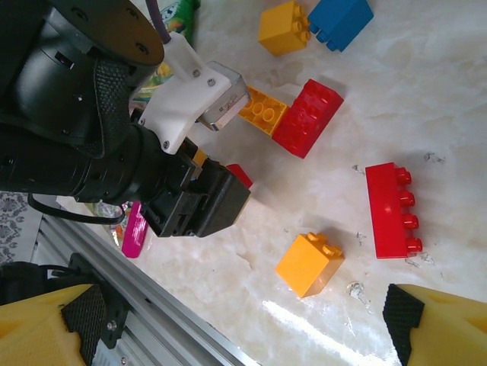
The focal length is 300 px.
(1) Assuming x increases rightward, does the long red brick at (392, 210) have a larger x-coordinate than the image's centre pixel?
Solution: yes
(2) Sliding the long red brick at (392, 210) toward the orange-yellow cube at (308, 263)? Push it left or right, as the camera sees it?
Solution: left
